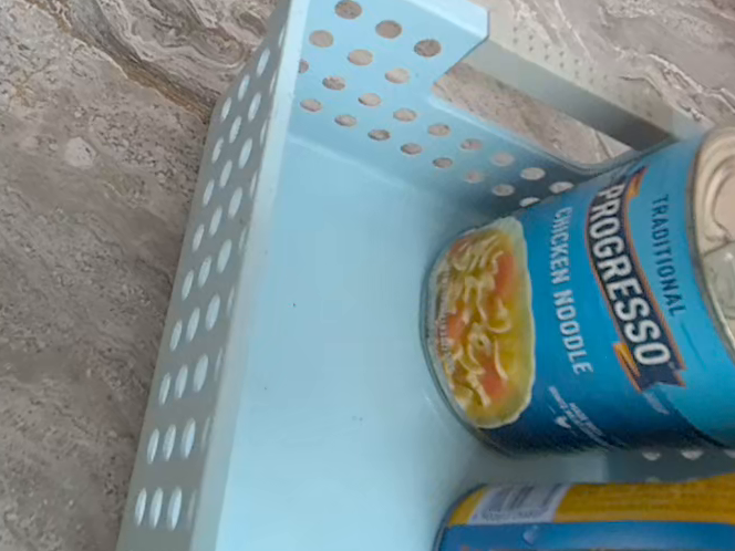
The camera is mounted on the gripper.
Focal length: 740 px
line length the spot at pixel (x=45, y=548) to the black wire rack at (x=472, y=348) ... Can't see any black wire rack.
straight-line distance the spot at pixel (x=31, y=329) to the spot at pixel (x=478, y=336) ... 15 centimetres.
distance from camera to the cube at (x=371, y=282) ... No cube in view.
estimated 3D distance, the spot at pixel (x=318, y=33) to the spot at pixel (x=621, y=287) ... 11 centimetres.
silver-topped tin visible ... Yes.
